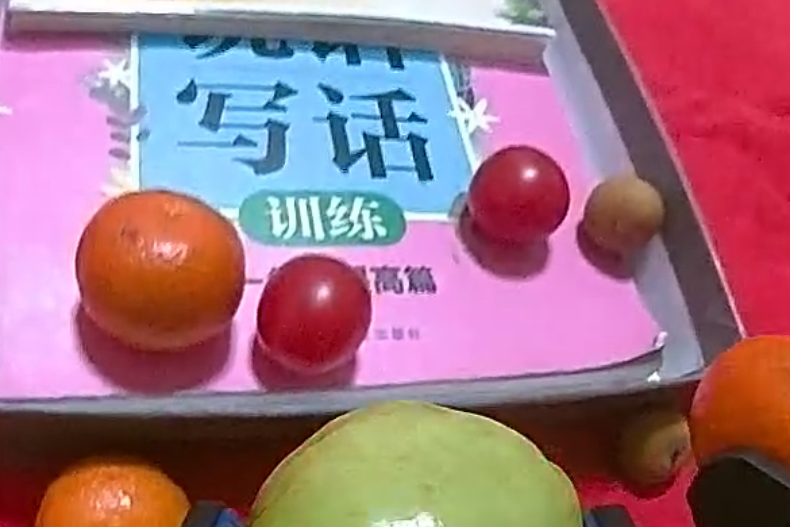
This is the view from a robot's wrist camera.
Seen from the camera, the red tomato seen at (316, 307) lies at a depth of 21 centimeters.
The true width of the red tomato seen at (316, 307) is 3 centimeters.
